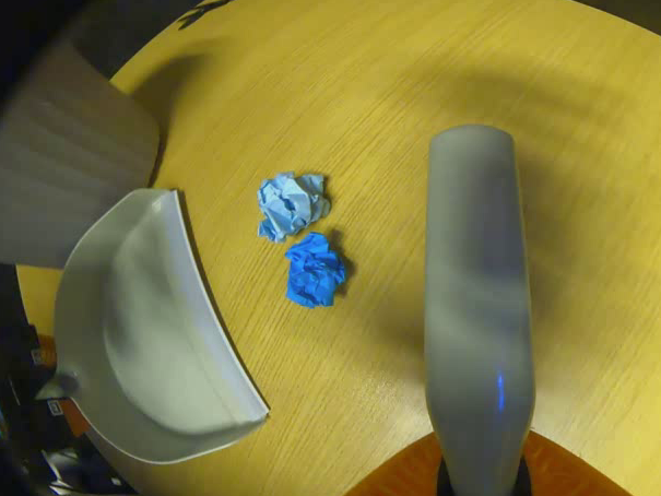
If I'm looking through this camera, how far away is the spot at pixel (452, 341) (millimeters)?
The camera is 93 mm from the spot at pixel (452, 341).
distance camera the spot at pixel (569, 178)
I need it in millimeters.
About 165 mm.
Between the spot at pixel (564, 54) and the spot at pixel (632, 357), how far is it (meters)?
About 0.255 m.
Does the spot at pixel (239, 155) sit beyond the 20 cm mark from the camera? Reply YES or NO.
YES
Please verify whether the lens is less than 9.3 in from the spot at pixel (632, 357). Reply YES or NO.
YES
